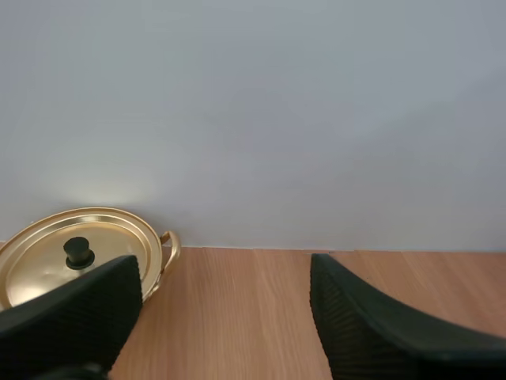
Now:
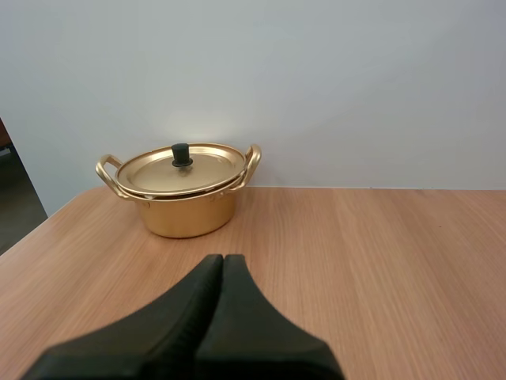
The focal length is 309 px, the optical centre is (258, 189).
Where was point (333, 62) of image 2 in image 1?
[269, 143]
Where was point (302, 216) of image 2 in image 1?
[222, 299]
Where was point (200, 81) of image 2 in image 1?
[102, 145]
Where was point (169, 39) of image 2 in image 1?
[55, 94]
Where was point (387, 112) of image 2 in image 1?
[316, 191]
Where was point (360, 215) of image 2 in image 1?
[279, 295]
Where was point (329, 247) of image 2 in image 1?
[249, 350]
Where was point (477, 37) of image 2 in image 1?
[409, 139]
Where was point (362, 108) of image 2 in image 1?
[292, 187]
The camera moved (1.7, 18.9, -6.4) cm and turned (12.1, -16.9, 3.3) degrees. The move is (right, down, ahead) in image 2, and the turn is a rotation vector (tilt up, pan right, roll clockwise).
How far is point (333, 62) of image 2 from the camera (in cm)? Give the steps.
Match in image 1: (269, 143)
Lens distortion: small
Corrected for the turn = (269, 143) rotated by (-12.1, 16.9, -3.3) degrees = (363, 205)
Disparity in y = 205 - 62 = 143 px
Pixels from centre = 205 - 189 = 16 px
Depth = (focal length * move down - pixels from centre * move ahead) / disparity = (309 * 18.9 - 16 * (-6.4)) / 143 = (5840.1 - (-102.4)) / 143 = 5942.5 / 143 = 41.6 cm
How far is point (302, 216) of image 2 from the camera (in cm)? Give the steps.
Match in image 1: (222, 299)
Lens distortion: small
Corrected for the turn = (222, 299) rotated by (-12.1, 16.9, -3.3) degrees = (325, 382)
Disparity in y = 382 - 216 = 166 px
Pixels from centre = 382 - 189 = 193 px
Depth = (focal length * move down - pixels from centre * move ahead) / disparity = (309 * 18.9 - 193 * (-6.4)) / 166 = (5840.1 - (-1235.2)) / 166 = 7075.3 / 166 = 42.6 cm
